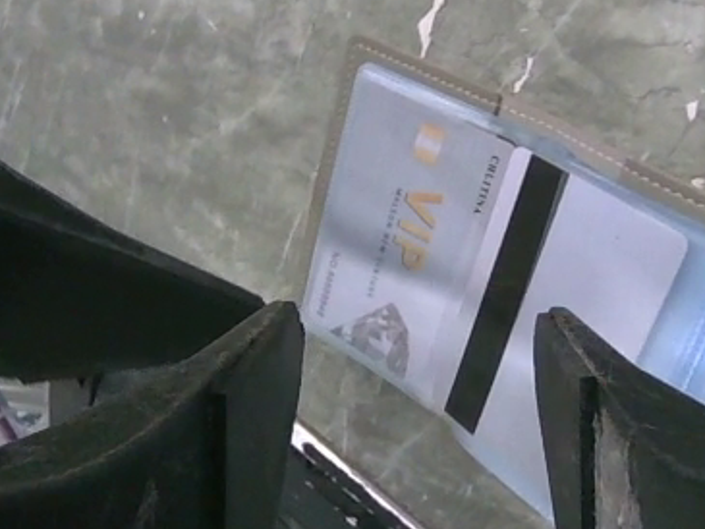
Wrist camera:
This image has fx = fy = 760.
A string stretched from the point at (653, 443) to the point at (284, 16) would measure 224 mm.
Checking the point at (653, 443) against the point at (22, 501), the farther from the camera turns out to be the point at (653, 443).
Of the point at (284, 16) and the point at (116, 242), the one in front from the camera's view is the point at (116, 242).
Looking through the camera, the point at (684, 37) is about 171 mm away.
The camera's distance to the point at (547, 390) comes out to 123 mm.
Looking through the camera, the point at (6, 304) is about 190 mm away.
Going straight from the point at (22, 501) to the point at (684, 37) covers 170 mm.
